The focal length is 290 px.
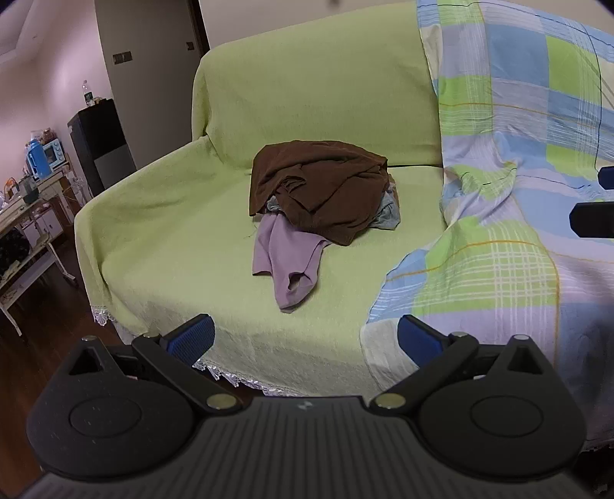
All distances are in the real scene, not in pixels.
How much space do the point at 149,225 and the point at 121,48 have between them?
1797 mm

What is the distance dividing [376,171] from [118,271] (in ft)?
1.950

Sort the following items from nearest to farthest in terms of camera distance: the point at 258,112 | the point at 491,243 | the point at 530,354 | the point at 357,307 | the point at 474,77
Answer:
the point at 530,354
the point at 491,243
the point at 357,307
the point at 474,77
the point at 258,112

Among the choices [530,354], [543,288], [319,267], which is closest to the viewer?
[530,354]

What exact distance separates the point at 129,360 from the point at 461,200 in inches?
17.88

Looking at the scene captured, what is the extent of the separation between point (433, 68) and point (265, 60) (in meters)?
0.480

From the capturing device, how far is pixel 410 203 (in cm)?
51.9

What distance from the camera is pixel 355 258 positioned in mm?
416

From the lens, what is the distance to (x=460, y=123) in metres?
0.541

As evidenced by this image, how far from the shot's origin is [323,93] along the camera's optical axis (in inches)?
26.63

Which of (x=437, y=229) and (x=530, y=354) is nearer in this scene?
(x=530, y=354)

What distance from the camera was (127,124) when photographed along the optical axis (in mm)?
1595

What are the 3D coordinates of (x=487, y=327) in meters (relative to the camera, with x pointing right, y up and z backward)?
(0.165, -0.067, -0.223)

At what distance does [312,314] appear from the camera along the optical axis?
1.157 feet

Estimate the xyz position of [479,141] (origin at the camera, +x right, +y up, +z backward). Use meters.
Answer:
(0.394, 0.264, -0.540)

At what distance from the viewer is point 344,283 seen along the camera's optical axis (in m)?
0.381

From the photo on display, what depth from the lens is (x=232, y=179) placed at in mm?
895

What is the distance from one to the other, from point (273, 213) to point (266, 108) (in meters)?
0.445

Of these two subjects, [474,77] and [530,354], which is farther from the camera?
[474,77]

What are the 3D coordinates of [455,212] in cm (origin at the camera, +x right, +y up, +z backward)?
(21.6, 6.3, -38.3)

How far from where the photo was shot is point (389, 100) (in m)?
0.615

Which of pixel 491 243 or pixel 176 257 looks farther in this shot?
pixel 176 257

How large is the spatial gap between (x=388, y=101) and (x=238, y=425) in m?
0.733
